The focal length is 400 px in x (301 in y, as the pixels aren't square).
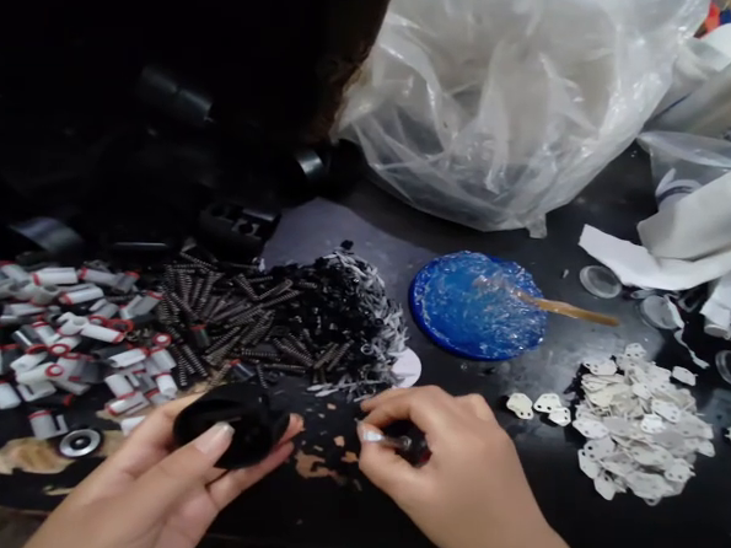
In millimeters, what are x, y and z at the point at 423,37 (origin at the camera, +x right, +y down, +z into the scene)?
(45, -244, 316)

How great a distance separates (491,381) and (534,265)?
6.75 inches

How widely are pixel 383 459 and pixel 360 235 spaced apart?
230 millimetres

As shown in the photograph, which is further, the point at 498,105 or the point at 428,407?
the point at 498,105

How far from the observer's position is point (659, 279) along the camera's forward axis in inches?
16.17

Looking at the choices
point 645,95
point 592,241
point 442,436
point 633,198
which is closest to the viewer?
point 442,436

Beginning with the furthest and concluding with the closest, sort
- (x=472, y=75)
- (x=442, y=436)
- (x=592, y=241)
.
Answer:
(x=592, y=241) > (x=472, y=75) > (x=442, y=436)

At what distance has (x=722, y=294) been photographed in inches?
15.65

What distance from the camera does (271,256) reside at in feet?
1.03

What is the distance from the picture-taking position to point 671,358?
366 mm

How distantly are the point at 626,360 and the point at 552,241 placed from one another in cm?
17.8

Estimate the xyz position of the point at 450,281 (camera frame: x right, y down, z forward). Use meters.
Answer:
(0.069, 0.008, 0.314)

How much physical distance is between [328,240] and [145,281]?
0.453ft

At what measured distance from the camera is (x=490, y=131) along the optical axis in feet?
1.01

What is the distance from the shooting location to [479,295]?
30.8 cm

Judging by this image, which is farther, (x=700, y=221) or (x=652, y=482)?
(x=700, y=221)

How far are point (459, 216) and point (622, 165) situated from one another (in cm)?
40.2

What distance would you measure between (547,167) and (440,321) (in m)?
0.18

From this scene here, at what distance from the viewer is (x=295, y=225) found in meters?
0.34

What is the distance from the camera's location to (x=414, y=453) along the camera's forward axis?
0.21 meters

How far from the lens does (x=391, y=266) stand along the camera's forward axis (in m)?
0.34

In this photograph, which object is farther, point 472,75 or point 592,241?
point 592,241

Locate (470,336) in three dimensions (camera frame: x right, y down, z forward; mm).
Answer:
(83, 67, 303)
